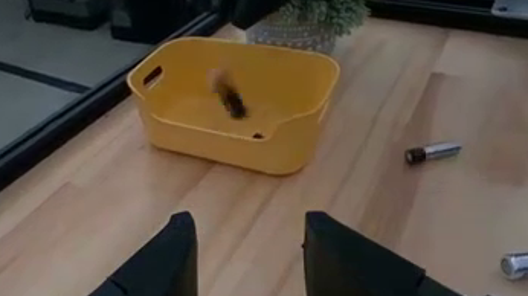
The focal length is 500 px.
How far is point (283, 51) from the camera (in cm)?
40.9
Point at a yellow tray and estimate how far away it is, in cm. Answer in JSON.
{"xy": [283, 78], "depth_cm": 42.1}
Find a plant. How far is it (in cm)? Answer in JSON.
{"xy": [331, 5], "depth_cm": 43.7}
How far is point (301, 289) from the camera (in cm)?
28.9
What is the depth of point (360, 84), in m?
0.48
